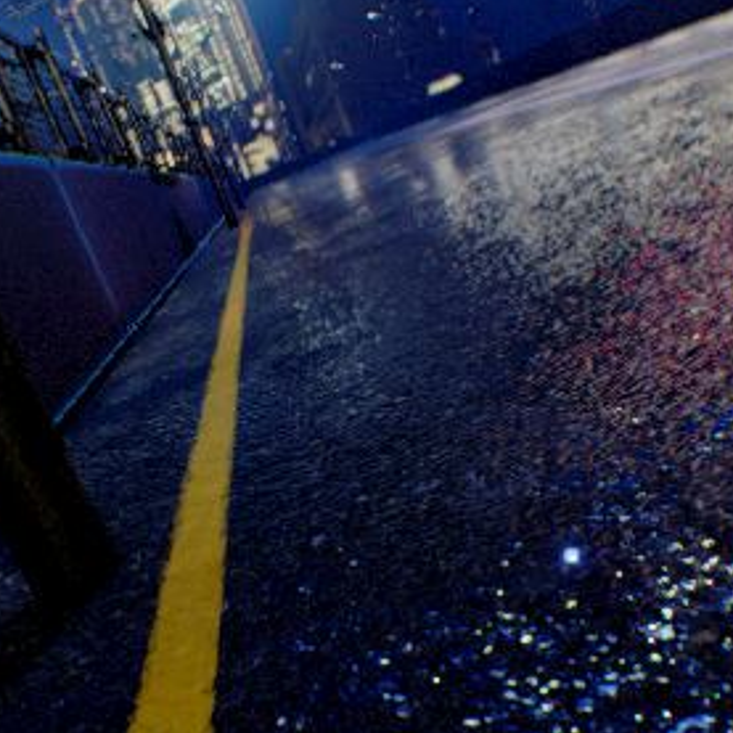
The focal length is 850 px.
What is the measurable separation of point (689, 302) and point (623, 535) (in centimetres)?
107

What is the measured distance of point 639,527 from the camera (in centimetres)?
128

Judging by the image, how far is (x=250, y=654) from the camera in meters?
1.29

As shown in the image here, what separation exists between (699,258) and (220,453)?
4.76 feet

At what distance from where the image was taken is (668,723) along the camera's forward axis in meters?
0.90

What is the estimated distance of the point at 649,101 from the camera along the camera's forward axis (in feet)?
25.7

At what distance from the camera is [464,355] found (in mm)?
2438

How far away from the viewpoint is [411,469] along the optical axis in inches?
70.1

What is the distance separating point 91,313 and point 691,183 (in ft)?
11.3

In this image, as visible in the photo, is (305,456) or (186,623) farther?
(305,456)

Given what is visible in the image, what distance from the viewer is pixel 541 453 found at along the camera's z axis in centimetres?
164

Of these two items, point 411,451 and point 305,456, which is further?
point 305,456

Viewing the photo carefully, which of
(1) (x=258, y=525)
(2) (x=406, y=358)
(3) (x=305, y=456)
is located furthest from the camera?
(2) (x=406, y=358)

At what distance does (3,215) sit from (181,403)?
1.77 metres

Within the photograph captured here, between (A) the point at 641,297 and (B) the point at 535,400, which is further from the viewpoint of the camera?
(A) the point at 641,297

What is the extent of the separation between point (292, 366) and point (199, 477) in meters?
0.94

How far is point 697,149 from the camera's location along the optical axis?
4.37 metres

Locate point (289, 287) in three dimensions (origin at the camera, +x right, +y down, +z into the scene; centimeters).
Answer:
(-50, -48, 525)

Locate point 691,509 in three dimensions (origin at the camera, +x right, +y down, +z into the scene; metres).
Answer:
(0.46, 0.21, 1.28)

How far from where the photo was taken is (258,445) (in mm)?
2322

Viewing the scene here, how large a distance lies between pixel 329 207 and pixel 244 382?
843cm

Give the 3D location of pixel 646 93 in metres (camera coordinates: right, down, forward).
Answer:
(2.64, -2.62, 8.77)

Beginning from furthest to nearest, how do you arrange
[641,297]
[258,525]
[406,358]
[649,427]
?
[406,358], [641,297], [258,525], [649,427]
